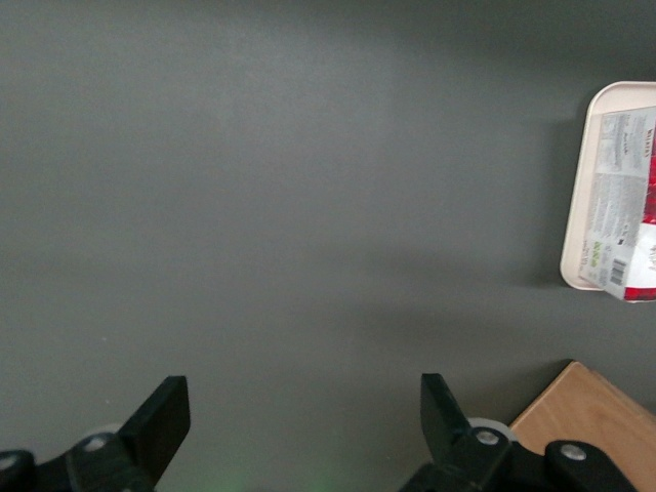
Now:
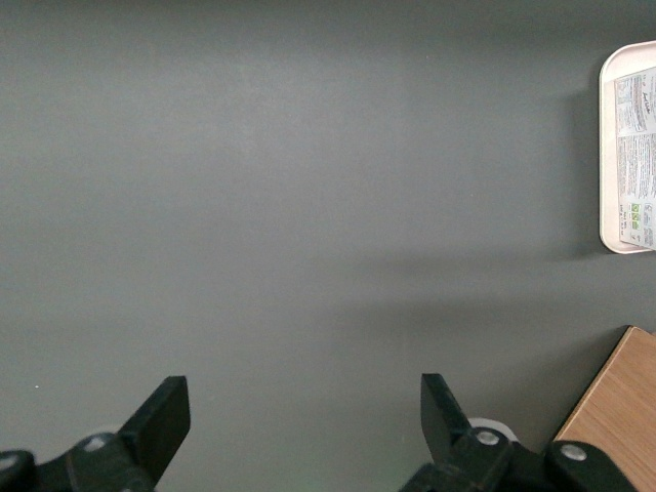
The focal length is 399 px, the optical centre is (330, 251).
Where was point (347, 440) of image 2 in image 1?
[280, 423]
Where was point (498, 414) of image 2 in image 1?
hidden
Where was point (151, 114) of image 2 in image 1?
[130, 63]
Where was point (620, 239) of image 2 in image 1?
[578, 274]
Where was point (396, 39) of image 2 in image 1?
[391, 31]
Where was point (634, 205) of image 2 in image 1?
[597, 243]
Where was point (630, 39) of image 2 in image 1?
[625, 75]
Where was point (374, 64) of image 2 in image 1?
[365, 53]
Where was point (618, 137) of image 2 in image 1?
[595, 173]
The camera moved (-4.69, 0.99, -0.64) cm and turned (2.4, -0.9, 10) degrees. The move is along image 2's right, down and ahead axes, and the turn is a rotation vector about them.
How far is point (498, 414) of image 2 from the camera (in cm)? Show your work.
Same point in image 1: hidden, so can't triangulate
Depth ≈ 61.0 cm
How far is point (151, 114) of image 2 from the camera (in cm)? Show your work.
Same point in image 1: (130, 63)
Lens distortion: small
Without the rotation = (130, 63) rotated by (-2.4, 0.9, -10) degrees = (114, 120)
Disparity in x = 114 - 151 = -37 px
Pixels from centre = 114 - 330 = -216 px
Depth = (focal length * move right - pixels from centre * move ahead) / disparity = (399 * (-4.69) - (-216) * (-0.64)) / (-37) = (-1871.31 - 138.24) / (-37) = -2009.55 / (-37) = 54.3 cm
